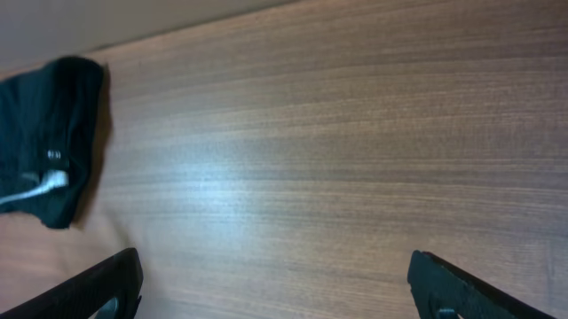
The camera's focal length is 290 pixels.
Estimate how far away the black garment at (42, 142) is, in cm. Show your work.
True size ≈ 24.5 cm
Edge pixels: (33, 213), (54, 61)
Apparent size = √((54 − 33)² + (213 − 61)²) = 153 px
Depth = focal length × true size ÷ apparent size = 290 × 24.5 ÷ 153 = 46.4 cm
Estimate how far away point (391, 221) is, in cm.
29.3
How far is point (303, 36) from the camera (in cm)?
35.9
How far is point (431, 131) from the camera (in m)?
0.293
